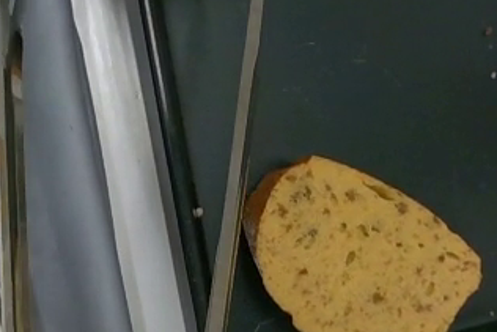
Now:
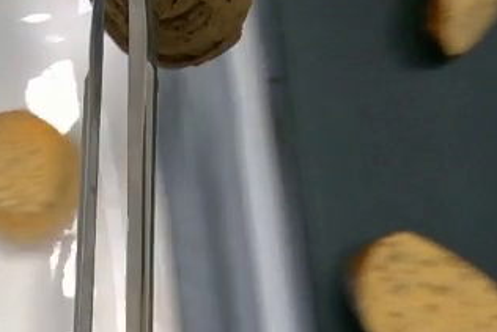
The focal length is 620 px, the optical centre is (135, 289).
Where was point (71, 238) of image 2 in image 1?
out of view
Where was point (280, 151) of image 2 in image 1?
[145, 50]
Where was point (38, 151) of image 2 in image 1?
out of view
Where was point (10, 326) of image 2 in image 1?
out of view
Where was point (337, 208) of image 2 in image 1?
[229, 125]
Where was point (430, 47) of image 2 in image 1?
out of view
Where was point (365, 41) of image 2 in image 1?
out of view
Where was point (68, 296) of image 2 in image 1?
out of view
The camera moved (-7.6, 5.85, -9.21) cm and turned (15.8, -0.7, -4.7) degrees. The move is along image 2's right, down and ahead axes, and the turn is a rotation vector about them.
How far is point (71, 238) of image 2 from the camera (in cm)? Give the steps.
Match in image 1: out of view, so can't triangulate
Depth by eye ≈ 33.3 cm
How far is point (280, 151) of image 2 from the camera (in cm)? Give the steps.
Match in image 1: (145, 50)
Lens distortion: small
With the camera's turn undone = (145, 50) rotated by (-15.8, 0.7, 4.7) degrees = (163, 233)
Shift in x = 163 − 280 = -117 px
Pixels from centre = 163 − 135 = 28 px
Depth = (focal length × move right − pixels from centre × move ahead) ÷ shift = (620 × (-7.6) − 28 × (-9.21)) ÷ (-117) = (-4712 − (-257.88)) ÷ (-117) = -4454.12 ÷ (-117) = 38.1 cm
